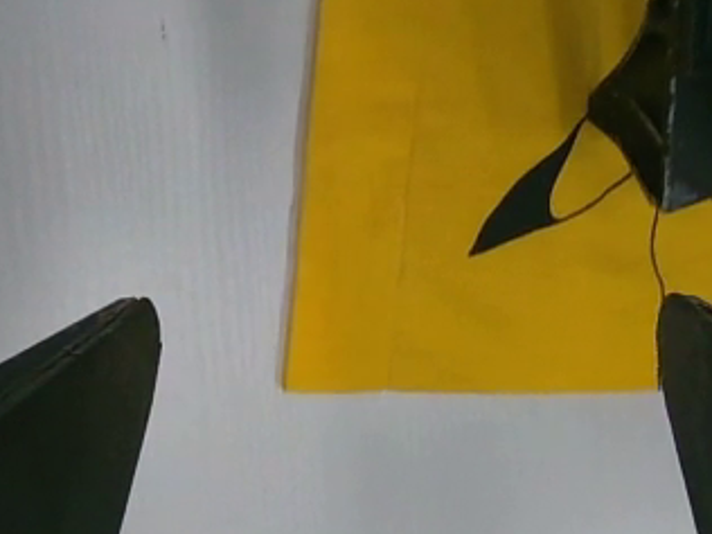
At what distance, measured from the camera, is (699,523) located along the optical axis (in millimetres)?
129

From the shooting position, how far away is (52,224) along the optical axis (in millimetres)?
295

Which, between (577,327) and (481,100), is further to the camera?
(577,327)

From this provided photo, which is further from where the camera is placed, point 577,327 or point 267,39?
point 577,327

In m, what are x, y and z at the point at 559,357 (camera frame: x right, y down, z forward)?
(0.087, 0.038, 0.377)

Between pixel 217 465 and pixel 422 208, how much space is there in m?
0.123

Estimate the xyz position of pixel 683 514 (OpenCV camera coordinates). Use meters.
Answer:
(0.158, 0.119, 0.425)

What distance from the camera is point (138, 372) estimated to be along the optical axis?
0.143 m

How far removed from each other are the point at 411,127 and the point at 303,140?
4.2 centimetres

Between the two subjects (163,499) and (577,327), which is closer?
(163,499)

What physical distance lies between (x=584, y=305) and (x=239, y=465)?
0.516ft

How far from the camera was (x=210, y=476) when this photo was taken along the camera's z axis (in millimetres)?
334

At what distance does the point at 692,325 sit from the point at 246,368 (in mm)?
222

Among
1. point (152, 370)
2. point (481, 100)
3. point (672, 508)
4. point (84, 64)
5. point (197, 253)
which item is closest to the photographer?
point (152, 370)

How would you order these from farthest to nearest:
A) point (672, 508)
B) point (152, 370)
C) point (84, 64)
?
point (672, 508) → point (84, 64) → point (152, 370)

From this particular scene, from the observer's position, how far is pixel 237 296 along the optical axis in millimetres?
322

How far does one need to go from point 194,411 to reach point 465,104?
15.2cm

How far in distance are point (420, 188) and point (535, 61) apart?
0.069m

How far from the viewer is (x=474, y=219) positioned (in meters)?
0.347

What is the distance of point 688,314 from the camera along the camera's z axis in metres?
0.133

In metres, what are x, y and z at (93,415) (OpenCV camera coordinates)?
(-0.035, 0.020, 0.123)

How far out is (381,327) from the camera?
1.128ft

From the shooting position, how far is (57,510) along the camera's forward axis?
0.366 ft
